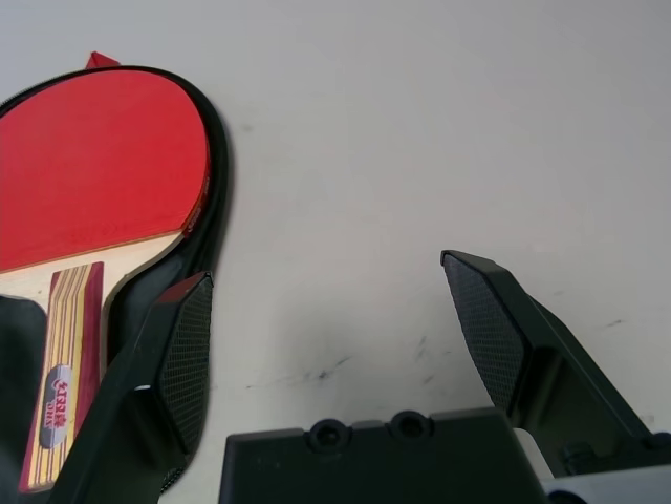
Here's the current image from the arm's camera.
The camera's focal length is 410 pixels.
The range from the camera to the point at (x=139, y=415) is 8.1 centimetres.
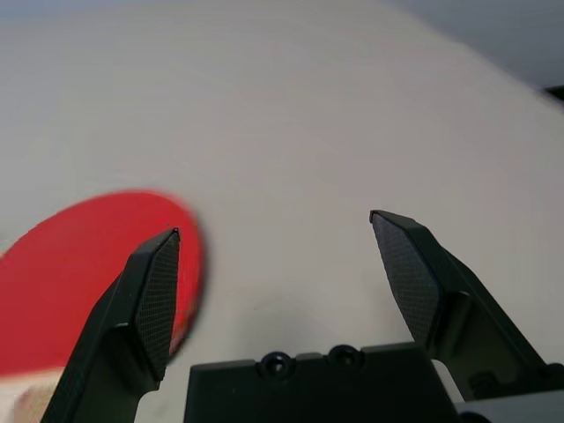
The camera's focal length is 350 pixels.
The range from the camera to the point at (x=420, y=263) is 9.2 centimetres.
